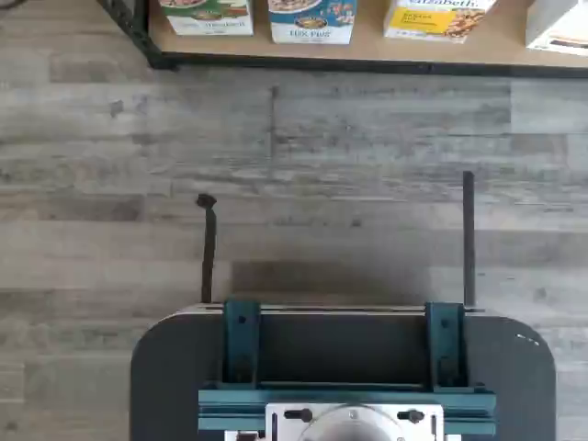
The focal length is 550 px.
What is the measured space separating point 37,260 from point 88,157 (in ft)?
0.672

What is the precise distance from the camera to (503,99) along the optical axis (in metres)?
0.984

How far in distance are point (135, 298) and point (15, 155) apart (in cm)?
33.4

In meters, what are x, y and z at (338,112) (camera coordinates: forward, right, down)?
(0.987, 0.065, -0.210)

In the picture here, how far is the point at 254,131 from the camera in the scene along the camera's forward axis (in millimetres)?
990

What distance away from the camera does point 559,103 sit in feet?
3.224

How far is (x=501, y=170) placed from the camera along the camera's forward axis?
980mm

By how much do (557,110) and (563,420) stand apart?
542 mm

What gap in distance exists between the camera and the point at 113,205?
995 mm

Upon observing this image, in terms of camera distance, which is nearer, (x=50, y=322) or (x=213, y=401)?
(x=213, y=401)

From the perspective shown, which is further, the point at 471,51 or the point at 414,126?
the point at 414,126

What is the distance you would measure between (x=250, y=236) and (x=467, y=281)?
392mm

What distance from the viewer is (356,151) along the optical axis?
3.231ft

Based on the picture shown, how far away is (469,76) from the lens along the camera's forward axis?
984 mm

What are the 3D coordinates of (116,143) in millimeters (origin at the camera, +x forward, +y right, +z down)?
(997, -333, -155)

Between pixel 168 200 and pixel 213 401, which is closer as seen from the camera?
pixel 213 401

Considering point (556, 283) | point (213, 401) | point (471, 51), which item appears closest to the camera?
point (213, 401)

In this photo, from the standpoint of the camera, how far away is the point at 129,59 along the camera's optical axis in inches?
39.37

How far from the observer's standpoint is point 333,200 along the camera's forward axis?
98.5cm

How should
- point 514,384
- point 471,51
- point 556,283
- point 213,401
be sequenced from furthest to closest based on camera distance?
point 556,283 → point 471,51 → point 514,384 → point 213,401

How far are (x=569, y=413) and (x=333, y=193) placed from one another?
56.4 centimetres

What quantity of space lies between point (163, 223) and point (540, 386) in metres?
0.660

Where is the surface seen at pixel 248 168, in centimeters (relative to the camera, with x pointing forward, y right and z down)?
(98.9, -9.5, -11.1)
